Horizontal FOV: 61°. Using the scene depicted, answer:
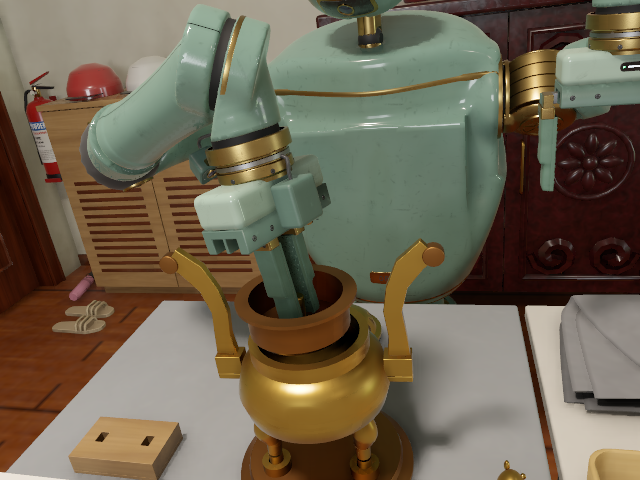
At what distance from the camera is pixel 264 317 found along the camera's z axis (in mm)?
442

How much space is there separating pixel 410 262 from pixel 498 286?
5.657ft

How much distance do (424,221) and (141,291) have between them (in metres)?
2.10

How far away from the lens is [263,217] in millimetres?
416

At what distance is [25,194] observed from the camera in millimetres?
2673

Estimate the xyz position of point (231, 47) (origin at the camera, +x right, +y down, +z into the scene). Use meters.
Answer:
(-0.062, -0.135, 0.379)

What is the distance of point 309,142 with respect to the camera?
2.766 ft

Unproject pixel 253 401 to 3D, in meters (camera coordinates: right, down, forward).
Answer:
(-0.057, 0.139, 0.465)

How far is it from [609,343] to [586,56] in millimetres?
345

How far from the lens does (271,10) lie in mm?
2280

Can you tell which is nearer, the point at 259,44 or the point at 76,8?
the point at 259,44

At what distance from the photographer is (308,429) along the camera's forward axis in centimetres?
44.4

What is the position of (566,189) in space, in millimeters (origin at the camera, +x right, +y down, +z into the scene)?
(840, -172, 1841)

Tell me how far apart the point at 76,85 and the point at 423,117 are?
1968 mm

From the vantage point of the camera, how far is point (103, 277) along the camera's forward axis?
2640mm

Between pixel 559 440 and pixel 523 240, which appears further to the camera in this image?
pixel 523 240

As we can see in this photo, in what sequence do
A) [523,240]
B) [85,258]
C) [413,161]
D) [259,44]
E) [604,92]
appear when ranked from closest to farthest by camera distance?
[259,44] < [604,92] < [413,161] < [523,240] < [85,258]

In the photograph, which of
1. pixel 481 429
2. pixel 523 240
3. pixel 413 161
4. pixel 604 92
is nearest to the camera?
pixel 604 92

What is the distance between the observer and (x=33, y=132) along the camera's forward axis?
2603mm

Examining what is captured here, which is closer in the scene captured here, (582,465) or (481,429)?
(582,465)

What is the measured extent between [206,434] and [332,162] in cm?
44.8

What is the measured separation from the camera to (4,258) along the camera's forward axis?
2.66 metres

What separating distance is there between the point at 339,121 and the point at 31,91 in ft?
7.47
